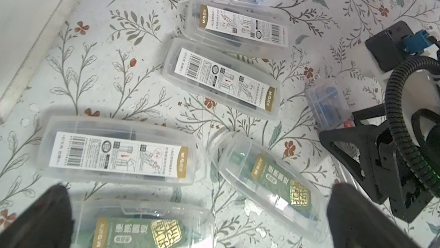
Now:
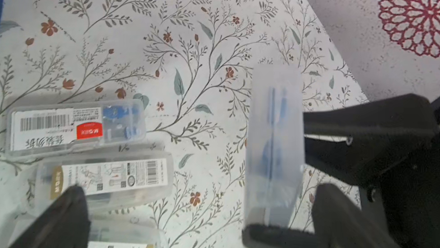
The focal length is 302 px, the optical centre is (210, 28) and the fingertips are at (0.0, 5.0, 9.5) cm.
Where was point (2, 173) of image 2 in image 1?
[162, 4]
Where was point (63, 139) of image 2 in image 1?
out of view
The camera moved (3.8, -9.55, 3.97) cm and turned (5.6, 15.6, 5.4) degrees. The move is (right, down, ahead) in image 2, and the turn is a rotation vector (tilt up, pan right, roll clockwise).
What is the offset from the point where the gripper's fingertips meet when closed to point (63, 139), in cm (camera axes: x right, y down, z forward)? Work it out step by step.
Same point in image 1: out of view, so can't triangulate
Estimated depth ≈ 27.7 cm
Right of the camera ≈ -13.4 cm
Down from the camera ≈ 9.5 cm
From the fingertips = (right, down, depth) - fingertips = (-13.4, 9.5, 27.7) - (0.0, 5.0, 9.5) = (-13.4, 4.5, 18.2) cm
Would closing now pinch that exact spot? no
